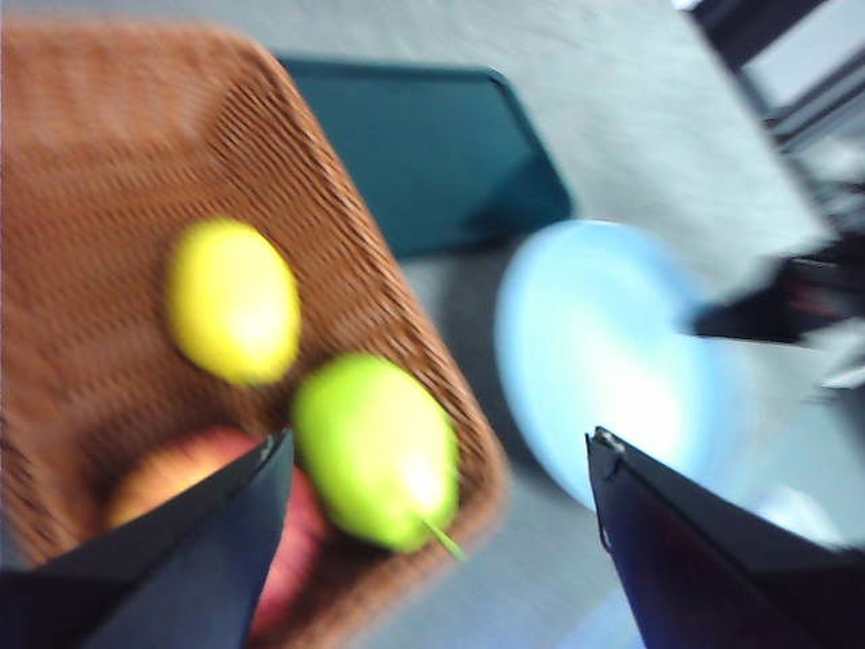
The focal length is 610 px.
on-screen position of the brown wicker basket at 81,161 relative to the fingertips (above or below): above
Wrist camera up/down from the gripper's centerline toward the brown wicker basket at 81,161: up
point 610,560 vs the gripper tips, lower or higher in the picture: lower
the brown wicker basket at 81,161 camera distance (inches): 13
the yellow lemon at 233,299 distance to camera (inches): 11
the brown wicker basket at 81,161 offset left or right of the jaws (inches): 7 to the left
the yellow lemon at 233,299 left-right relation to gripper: left
